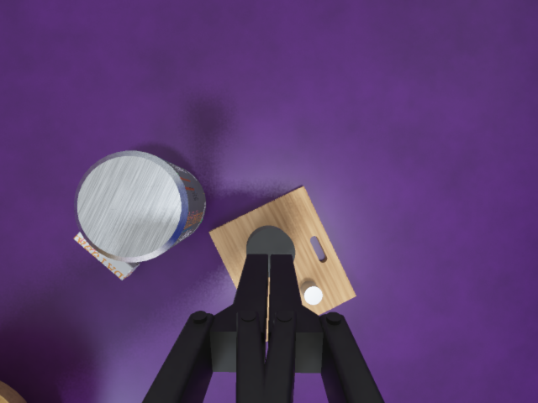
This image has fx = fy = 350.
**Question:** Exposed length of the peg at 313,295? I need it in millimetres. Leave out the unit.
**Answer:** 23

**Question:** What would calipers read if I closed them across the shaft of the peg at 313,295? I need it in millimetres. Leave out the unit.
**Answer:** 16

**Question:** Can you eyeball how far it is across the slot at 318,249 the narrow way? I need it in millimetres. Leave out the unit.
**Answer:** 8

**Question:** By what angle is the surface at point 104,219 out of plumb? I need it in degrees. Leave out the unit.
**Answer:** 90

